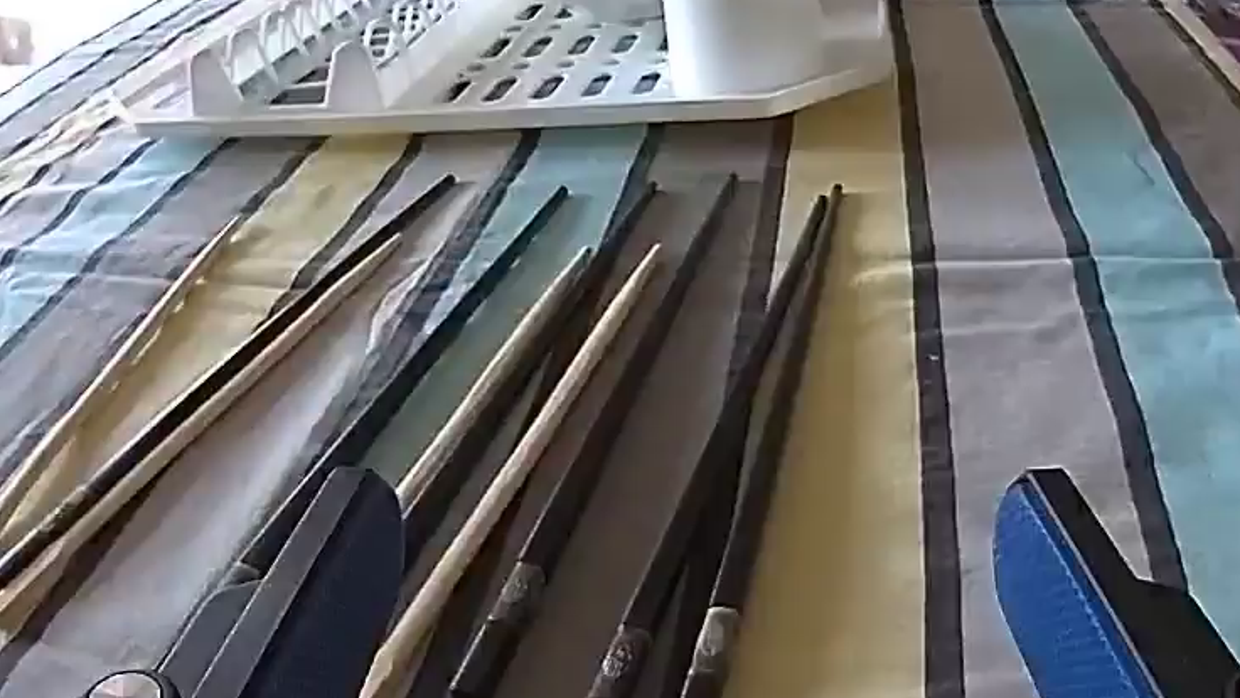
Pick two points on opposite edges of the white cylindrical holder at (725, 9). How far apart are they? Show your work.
Physical size ≈ 6.5 cm
Edges: (663, 16), (819, 0)
Apparent size = √((819 − 663)² + (16 − 0)²) = 157 px
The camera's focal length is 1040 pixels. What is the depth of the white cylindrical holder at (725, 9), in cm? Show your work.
Distance from the camera = focal length × physical size / apparent size = 1040 × 6.5 / 157 = 43.1 cm
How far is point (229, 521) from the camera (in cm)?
23.5
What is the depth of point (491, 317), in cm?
31.2
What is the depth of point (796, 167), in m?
0.390
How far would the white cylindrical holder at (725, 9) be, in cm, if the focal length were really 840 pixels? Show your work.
Distance from the camera = focal length × physical size / apparent size = 840 × 6.5 / 157 = 34.8 cm
